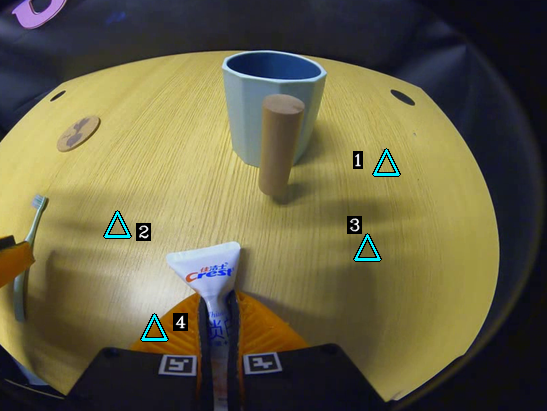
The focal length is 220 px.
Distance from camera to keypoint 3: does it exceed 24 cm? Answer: no
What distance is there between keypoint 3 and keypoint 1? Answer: Roughly 11.6 cm.
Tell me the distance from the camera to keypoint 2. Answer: Approximately 14.8 cm.
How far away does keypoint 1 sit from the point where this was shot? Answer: 21.7 cm, roughly.
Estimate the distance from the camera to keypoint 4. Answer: Somewhere near 7.9 cm.
